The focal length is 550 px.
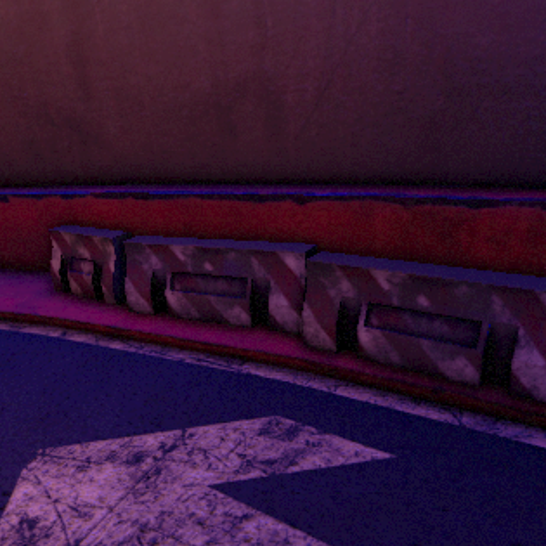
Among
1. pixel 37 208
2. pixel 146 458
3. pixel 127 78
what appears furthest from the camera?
pixel 37 208

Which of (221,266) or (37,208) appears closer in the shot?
(221,266)

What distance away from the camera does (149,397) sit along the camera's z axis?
5214mm

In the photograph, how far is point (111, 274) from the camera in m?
7.29

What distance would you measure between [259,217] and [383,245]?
5.43ft

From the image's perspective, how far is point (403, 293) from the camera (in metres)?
5.00

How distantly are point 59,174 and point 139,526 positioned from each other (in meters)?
7.06

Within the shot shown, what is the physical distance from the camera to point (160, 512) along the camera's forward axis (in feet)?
12.0

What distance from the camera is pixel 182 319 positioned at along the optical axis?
670 cm

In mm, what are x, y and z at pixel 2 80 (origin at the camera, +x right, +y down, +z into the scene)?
(-4215, -2904, 9127)

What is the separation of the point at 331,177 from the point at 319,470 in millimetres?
4137

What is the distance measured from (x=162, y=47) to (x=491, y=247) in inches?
196

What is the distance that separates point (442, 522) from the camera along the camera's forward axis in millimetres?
3356

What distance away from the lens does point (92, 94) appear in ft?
28.0

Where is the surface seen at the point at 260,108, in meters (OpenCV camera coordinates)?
(-0.16, -2.00, 7.35)

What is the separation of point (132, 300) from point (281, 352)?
2377mm

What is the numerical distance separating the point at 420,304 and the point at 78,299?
16.2ft

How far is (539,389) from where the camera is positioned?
4309mm

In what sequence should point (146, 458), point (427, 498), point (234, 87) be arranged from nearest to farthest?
1. point (427, 498)
2. point (146, 458)
3. point (234, 87)

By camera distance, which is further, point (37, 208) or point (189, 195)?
point (37, 208)

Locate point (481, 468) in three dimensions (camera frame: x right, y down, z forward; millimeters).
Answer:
(1493, 1420, 3829)

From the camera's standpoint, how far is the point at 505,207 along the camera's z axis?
5558mm

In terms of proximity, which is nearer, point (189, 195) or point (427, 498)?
point (427, 498)
